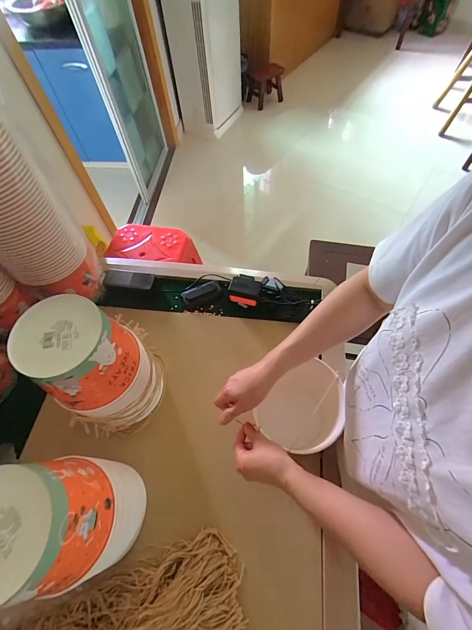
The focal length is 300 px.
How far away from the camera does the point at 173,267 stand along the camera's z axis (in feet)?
2.731

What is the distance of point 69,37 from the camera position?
1.561 metres

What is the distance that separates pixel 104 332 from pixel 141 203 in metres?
2.066

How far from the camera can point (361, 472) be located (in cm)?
40.1

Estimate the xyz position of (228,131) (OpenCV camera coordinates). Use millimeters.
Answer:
(-61, -1555, 2531)

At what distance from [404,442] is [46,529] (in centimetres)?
38.7

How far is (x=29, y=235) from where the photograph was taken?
1.914ft

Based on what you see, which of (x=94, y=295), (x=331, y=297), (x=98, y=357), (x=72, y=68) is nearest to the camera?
(x=98, y=357)

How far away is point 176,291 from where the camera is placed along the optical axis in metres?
0.794

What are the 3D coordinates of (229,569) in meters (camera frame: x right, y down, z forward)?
(-0.011, 0.423, 0.497)

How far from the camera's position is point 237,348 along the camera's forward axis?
29.24 inches

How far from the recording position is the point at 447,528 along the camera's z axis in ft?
0.809

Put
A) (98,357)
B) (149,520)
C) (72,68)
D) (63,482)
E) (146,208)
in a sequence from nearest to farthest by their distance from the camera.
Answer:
1. (63,482)
2. (98,357)
3. (149,520)
4. (72,68)
5. (146,208)

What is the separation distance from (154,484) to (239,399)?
0.280m

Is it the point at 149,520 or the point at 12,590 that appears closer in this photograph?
the point at 12,590

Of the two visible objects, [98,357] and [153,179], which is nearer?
[98,357]

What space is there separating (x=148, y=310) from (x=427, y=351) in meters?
0.635

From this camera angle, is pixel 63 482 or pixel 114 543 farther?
pixel 114 543

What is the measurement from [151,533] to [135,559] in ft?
0.139

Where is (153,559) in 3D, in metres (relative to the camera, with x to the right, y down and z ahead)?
(-0.138, 0.412, 0.504)

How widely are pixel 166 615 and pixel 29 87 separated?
143.9cm

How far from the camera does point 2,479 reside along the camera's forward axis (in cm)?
33.7

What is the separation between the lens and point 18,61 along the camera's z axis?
3.080 ft
